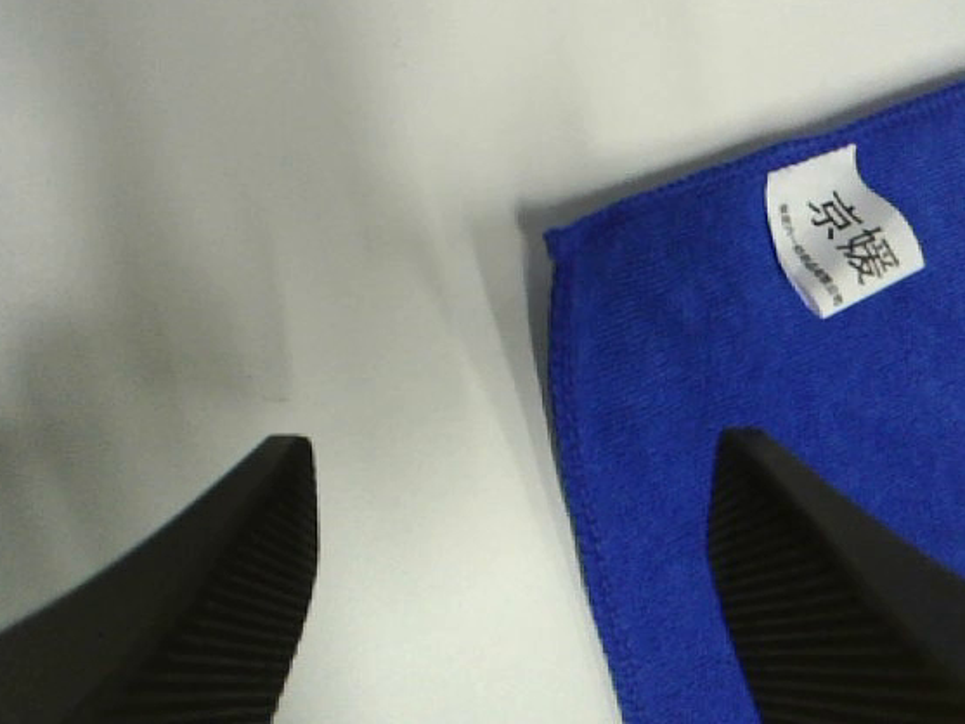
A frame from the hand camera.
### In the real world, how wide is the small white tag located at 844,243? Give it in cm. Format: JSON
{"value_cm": 2.5}

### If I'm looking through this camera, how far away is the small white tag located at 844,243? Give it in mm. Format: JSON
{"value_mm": 175}

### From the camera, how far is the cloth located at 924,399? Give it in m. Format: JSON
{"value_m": 0.200}

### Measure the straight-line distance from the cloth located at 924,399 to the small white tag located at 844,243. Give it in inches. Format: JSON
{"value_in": 2.0}

